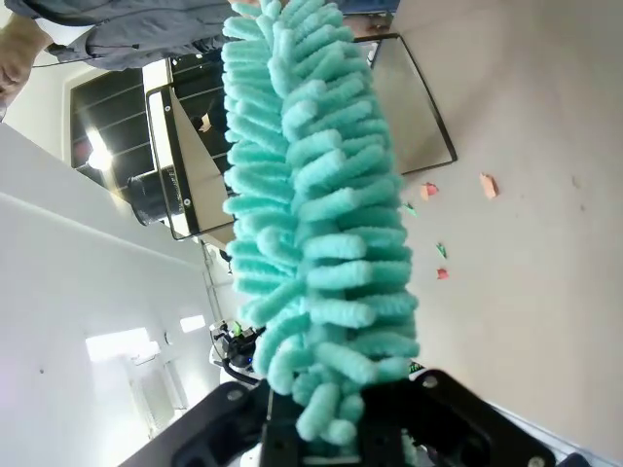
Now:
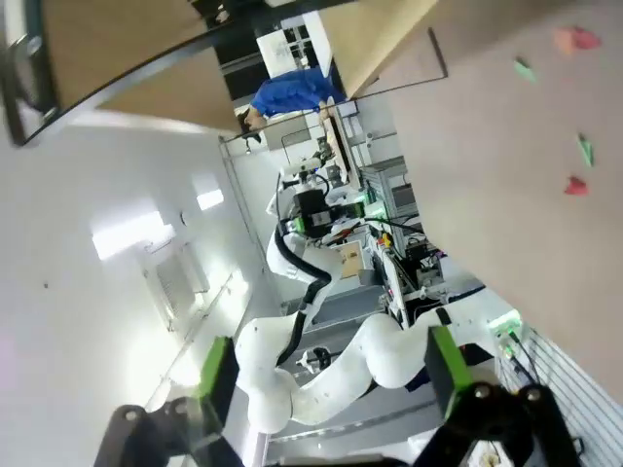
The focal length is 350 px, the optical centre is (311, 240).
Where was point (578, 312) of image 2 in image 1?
[464, 355]
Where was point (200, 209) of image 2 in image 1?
[182, 331]
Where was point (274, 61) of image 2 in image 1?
hidden
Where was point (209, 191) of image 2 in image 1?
[192, 315]
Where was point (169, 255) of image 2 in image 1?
[153, 370]
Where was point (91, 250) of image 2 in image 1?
[83, 351]
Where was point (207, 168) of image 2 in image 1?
[191, 294]
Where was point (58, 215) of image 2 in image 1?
[58, 312]
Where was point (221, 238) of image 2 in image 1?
[201, 362]
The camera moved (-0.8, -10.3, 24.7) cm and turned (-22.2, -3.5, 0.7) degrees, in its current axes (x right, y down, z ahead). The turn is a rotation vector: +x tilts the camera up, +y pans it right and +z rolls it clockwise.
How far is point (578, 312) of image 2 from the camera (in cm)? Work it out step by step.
In image 1: (464, 355)
Lens distortion: too large to triangulate
Estimated depth ~ 31.0 cm
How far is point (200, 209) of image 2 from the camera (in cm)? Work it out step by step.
In image 1: (182, 331)
Lens distortion: too large to triangulate
Estimated depth ~ 382.8 cm
